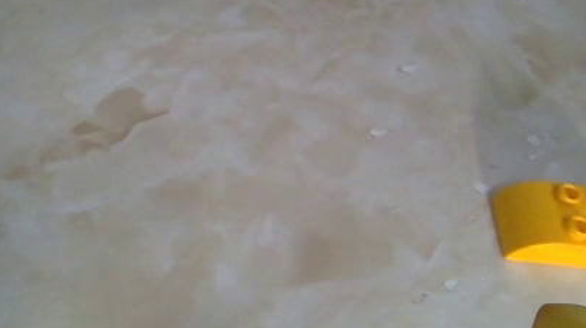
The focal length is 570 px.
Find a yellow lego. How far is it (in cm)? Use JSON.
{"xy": [570, 225], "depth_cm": 23.5}
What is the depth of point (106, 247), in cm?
23.5
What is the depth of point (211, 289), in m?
0.228
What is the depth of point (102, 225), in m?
0.241
